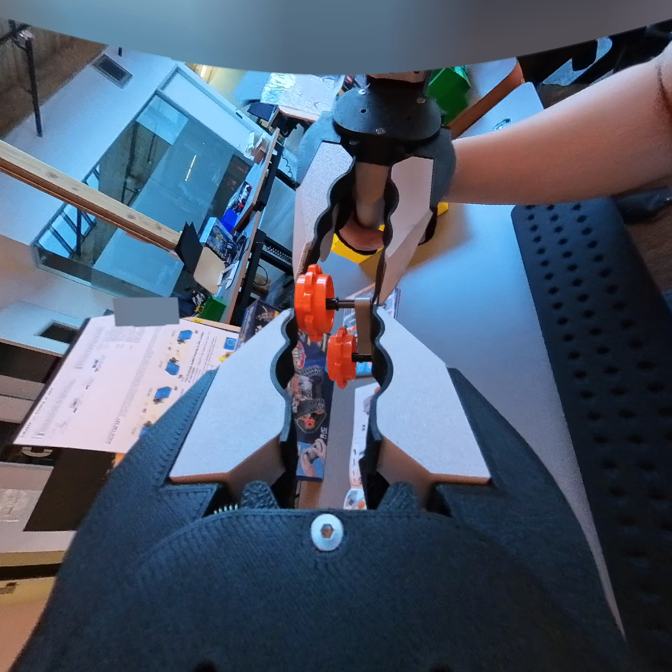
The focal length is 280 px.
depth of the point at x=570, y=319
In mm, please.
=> Approximately 316 millimeters.
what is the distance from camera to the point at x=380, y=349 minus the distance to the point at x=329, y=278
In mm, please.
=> Looks like -37 millimeters.
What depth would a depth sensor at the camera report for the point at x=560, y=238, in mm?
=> It's about 357 millimeters away.
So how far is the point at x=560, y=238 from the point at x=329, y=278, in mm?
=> Estimated: 372 millimeters.
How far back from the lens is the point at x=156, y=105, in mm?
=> Approximately 4922 millimeters.
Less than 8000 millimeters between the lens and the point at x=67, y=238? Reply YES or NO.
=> YES.
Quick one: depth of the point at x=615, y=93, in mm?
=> The point at x=615, y=93 sits about 245 millimeters away.
